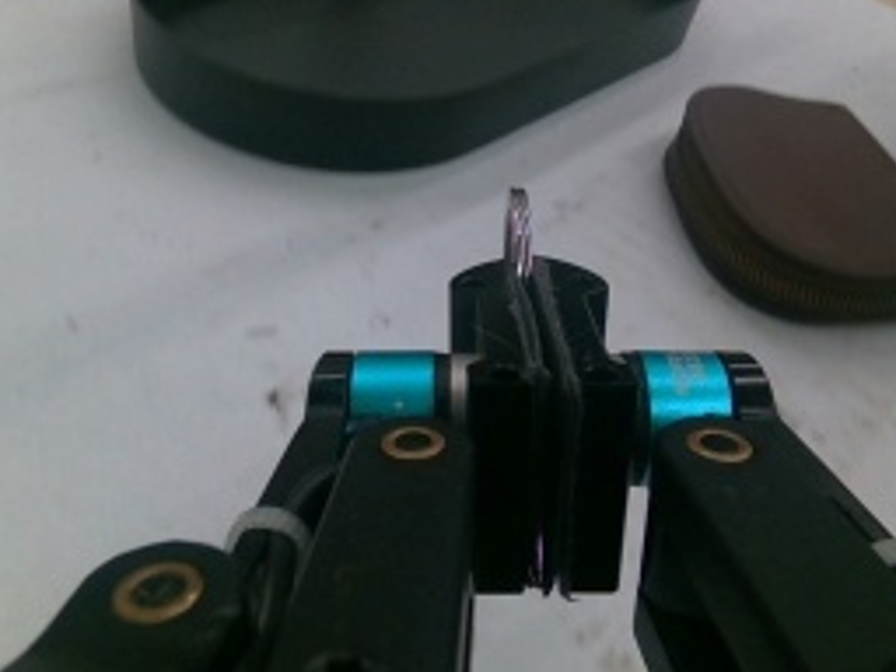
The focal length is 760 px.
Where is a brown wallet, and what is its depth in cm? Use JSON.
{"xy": [824, 239], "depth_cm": 23.9}
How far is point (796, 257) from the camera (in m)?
0.233
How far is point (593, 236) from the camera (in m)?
0.264
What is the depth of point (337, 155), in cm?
25.5
